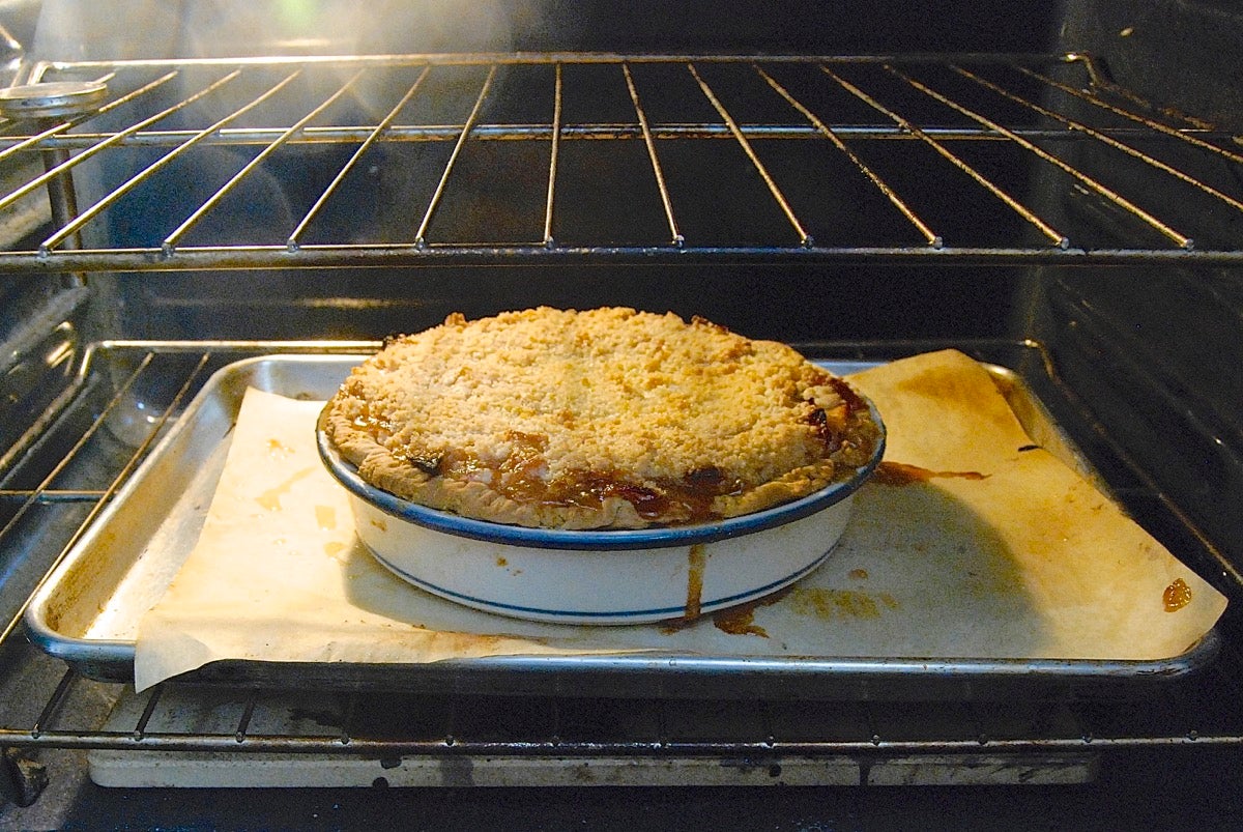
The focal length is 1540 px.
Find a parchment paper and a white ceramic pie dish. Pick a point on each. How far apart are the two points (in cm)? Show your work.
Parchment paper: pixel (872, 597), depth ≈ 62.8 cm
White ceramic pie dish: pixel (601, 557), depth ≈ 57.5 cm
Offset across the image ≈ 11.2 cm
Depth offset = 62.8 - 57.5 = 5.3 cm
Total distance = √(offset across the image² + depth offset²) = √(11.2² + 5.3²) = 12.4 cm
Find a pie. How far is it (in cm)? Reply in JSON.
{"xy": [595, 422], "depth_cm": 62.0}
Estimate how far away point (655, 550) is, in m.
0.58
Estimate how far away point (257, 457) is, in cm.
71.0
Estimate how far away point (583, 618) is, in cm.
59.2
